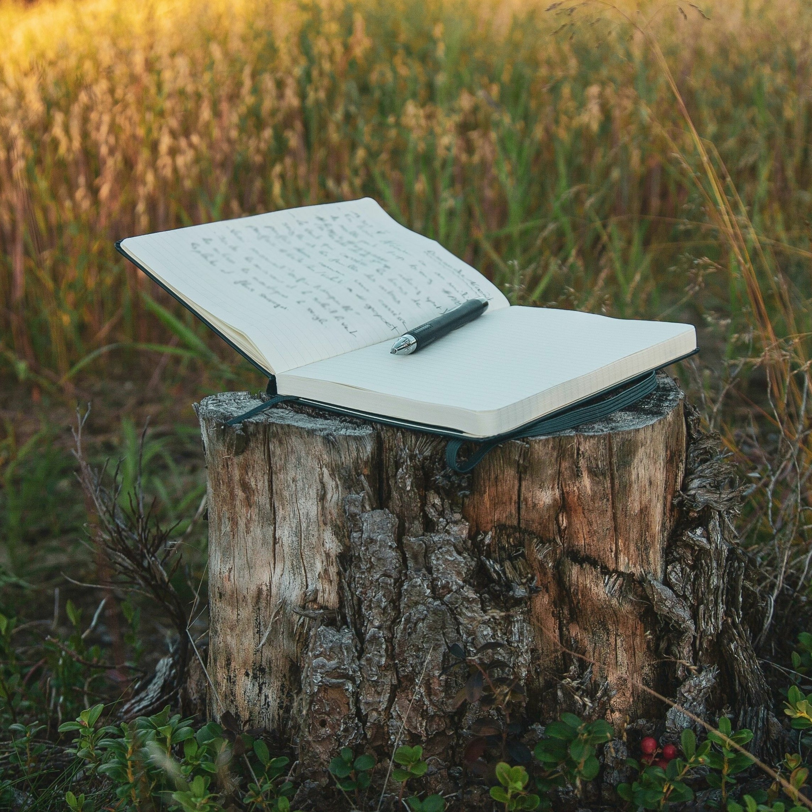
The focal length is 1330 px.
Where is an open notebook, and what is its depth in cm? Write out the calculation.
Pixel: (373, 300)
Opposite edges: (122, 251), (690, 352)
Apparent size = √((690 - 122)² + (352 - 251)²) = 577 px
Real size ≈ 32.3 cm
Depth = focal length × real size / apparent size = 1330 × 32.3 / 577 = 74.5 cm
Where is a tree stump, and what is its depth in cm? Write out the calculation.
Pixel: (470, 581)
Opposite edges: (210, 581), (742, 585)
Apparent size = √((742 - 210)² + (585 - 581)²) = 532 px
Real size ≈ 28.1 cm
Depth = focal length × real size / apparent size = 1330 × 28.1 / 532 = 70.2 cm
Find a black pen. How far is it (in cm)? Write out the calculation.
Pixel: (438, 327)
Opposite edges: (390, 352), (487, 301)
Apparent size = √((487 - 390)² + (352 - 301)²) = 110 px
Real size ≈ 6.1 cm
Depth = focal length × real size / apparent size = 1330 × 6.1 / 110 = 73.8 cm
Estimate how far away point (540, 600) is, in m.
0.697
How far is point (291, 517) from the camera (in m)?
0.711
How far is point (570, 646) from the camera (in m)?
0.705
